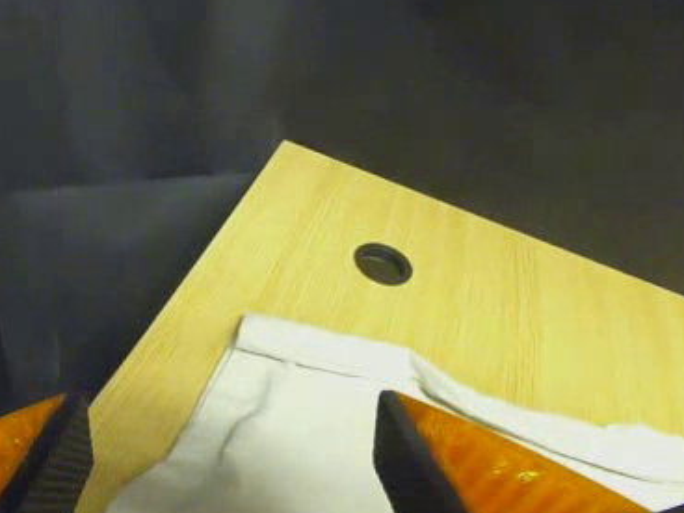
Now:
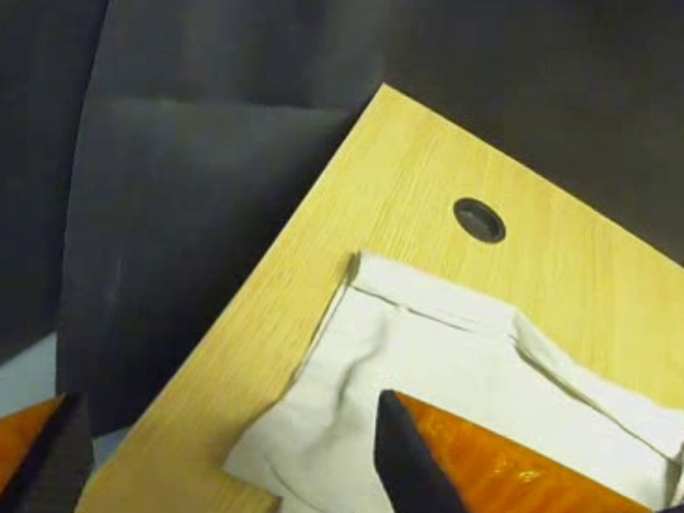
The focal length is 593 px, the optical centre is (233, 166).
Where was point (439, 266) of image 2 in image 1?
[333, 317]
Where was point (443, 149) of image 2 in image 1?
[346, 197]
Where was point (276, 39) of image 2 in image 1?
[156, 113]
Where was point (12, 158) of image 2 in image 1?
out of view
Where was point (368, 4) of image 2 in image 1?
[240, 65]
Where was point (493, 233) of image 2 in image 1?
[398, 274]
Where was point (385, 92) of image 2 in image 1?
[286, 147]
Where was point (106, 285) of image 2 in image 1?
[49, 362]
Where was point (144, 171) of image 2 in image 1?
[58, 253]
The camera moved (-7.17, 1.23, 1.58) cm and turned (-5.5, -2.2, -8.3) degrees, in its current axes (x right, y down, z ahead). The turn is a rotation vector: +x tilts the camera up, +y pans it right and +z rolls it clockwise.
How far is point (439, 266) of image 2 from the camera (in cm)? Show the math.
Match in image 1: (333, 317)
Lens distortion: too large to triangulate
Depth: about 38.3 cm
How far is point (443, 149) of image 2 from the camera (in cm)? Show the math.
Match in image 1: (346, 197)
Lens distortion: too large to triangulate
Depth: about 49.8 cm
